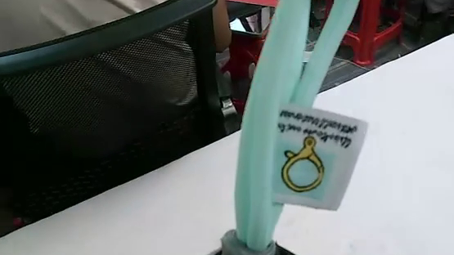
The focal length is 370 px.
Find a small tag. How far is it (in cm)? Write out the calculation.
Position in the image: (319, 142)
Edges: (307, 205), (325, 111)
Apparent span = √((325 − 307)² + (205 − 111)²) = 96 px
True span ≈ 3.3 cm
Distance = focal length × true span ÷ apparent span = 370 × 3.3 ÷ 96 = 12.7 cm
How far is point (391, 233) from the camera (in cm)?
50.9
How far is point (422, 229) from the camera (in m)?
0.512
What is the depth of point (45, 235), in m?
0.518
